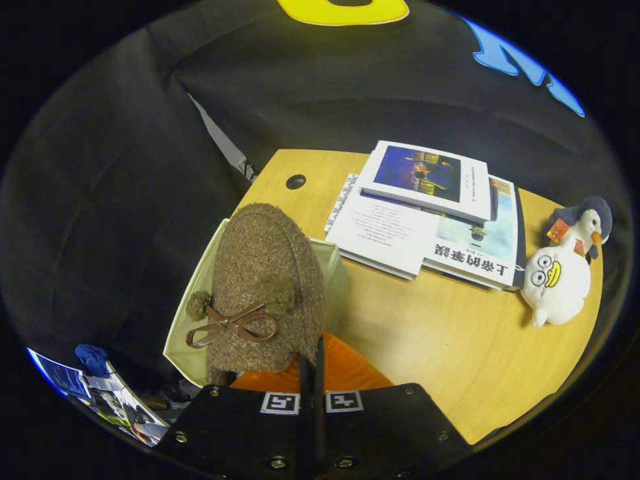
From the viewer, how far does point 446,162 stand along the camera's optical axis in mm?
361

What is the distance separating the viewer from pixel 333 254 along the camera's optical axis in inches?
9.84

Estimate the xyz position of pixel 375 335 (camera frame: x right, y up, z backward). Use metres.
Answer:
(0.098, -0.192, -0.343)

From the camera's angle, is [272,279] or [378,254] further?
[378,254]

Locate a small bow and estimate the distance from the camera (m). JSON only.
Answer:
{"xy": [229, 324], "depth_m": 0.107}

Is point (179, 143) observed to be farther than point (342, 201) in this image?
Yes

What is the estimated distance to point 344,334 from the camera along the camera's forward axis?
0.36m

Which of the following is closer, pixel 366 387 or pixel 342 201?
pixel 366 387

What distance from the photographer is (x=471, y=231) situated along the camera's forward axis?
30.9 centimetres

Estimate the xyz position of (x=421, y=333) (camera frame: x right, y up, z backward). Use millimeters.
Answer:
(178, -185, -321)

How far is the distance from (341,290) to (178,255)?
80.4 centimetres

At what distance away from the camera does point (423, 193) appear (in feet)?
1.12

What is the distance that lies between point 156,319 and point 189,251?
42.8 centimetres

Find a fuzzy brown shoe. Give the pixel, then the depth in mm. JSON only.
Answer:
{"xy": [264, 287], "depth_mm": 116}

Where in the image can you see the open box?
(187, 314)

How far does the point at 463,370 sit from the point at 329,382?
0.36 m

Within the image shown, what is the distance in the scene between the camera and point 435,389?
254mm

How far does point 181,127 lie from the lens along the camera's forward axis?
1.989 feet

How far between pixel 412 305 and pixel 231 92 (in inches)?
34.23

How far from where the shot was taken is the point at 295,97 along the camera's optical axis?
1.656ft
